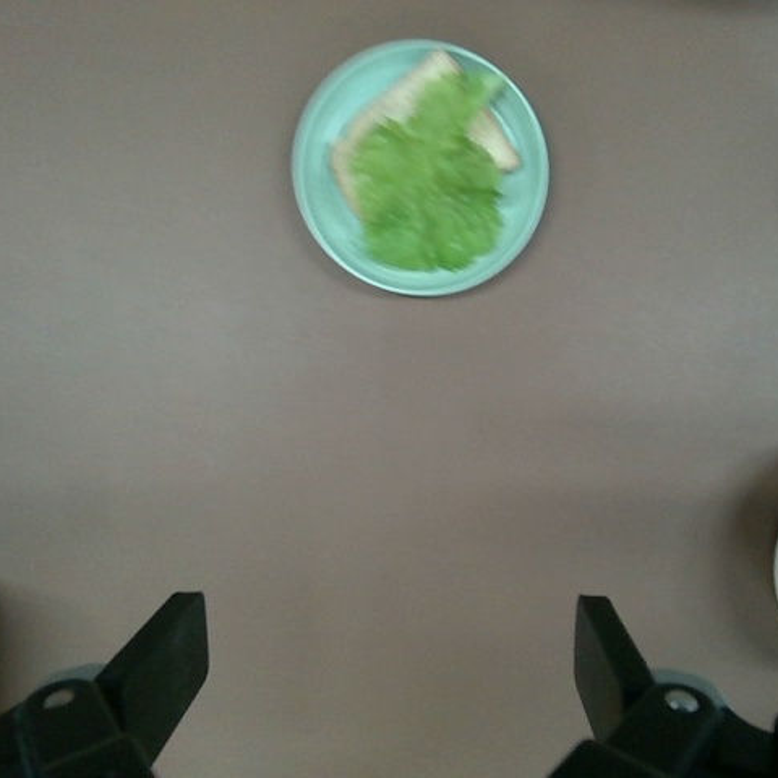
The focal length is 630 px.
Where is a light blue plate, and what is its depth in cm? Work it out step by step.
Location: (371, 72)
Opposite edges: (329, 77), (512, 260)
Size in pixels = √((512 − 329)² + (260 − 77)²) = 259 px
Actual size ≈ 20.5 cm
Distance from the camera = focal length × actual size ÷ size in pixels = 630 × 20.5 ÷ 259 = 49.9 cm
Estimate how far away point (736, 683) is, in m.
0.547
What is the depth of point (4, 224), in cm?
51.2
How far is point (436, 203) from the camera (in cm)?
49.8
